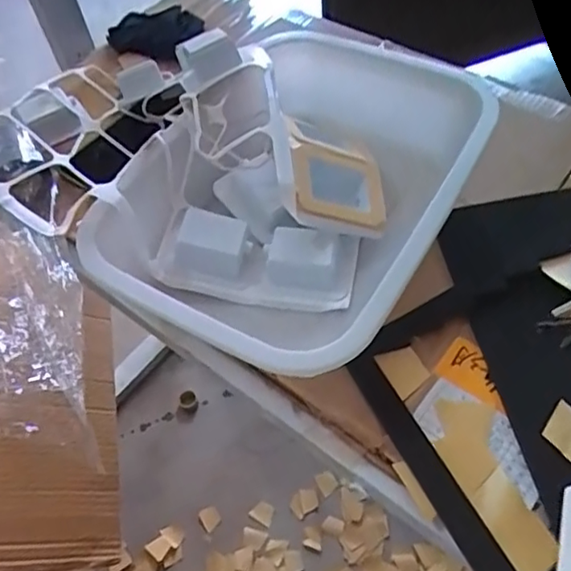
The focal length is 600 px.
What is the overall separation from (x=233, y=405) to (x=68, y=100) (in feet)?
2.188

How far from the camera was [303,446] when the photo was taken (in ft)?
3.724

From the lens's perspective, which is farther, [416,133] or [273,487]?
[273,487]

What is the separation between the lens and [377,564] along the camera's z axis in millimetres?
949

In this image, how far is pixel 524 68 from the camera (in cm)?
158.9

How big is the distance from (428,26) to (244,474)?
93.7cm

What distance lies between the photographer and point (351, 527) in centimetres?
98.5

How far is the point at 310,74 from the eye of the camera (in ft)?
1.956

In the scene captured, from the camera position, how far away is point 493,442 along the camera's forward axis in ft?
1.377

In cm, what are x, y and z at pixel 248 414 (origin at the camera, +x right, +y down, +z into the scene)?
(-7.1, 24.5, 114.4)

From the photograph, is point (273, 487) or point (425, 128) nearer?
point (425, 128)

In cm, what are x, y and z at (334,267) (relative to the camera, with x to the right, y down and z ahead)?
(4.0, -1.5, 49.3)

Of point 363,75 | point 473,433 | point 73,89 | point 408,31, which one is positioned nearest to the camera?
point 473,433

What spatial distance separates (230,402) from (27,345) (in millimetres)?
703

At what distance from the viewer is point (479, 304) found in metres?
0.487

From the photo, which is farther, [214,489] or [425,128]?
[214,489]

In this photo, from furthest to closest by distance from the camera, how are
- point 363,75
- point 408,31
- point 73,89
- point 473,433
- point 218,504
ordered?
point 408,31 → point 218,504 → point 73,89 → point 363,75 → point 473,433

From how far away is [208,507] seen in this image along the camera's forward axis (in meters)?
1.036

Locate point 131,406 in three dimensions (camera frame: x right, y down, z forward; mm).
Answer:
(-285, 224, 1113)

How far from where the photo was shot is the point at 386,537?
0.966 meters

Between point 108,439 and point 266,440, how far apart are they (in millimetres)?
463

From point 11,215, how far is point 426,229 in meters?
0.359
